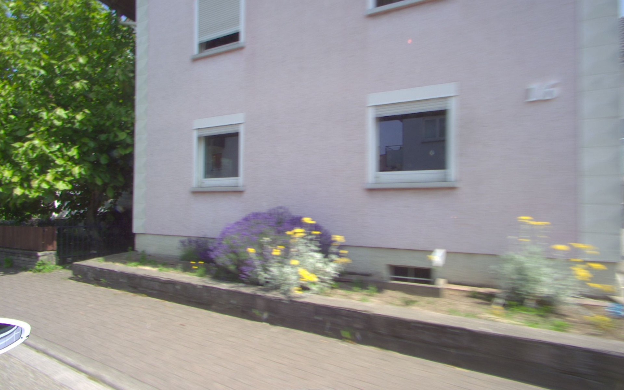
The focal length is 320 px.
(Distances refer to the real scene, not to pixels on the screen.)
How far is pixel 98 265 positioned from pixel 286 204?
3.51 metres

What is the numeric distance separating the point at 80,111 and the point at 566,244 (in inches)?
380

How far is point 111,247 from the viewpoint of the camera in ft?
31.8

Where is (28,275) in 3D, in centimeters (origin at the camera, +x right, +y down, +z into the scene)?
(-564, 143, 635)

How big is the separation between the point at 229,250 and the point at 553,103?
15.0ft

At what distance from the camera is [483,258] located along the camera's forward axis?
4352 mm

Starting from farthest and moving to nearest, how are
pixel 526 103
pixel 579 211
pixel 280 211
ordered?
pixel 280 211, pixel 526 103, pixel 579 211

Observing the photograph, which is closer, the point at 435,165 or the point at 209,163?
the point at 209,163

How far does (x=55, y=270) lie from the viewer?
673 cm

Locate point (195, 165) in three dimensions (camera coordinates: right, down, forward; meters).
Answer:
(-2.43, -0.71, 6.62)

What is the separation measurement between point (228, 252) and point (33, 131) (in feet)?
19.8

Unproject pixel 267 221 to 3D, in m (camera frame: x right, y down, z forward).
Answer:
(-0.71, 0.32, 5.05)

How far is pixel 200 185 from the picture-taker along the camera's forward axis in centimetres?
670

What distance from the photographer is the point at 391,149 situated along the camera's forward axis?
27.5 feet

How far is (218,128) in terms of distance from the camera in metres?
6.38

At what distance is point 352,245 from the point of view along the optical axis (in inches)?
201

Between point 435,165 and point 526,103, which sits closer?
point 526,103

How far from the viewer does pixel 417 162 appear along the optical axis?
8.08 meters

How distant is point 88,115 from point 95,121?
0.43m

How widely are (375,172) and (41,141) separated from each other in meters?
6.38

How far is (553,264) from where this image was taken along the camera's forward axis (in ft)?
13.0

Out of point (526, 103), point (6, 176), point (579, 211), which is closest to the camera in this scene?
point (579, 211)

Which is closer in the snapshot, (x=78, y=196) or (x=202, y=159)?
(x=202, y=159)
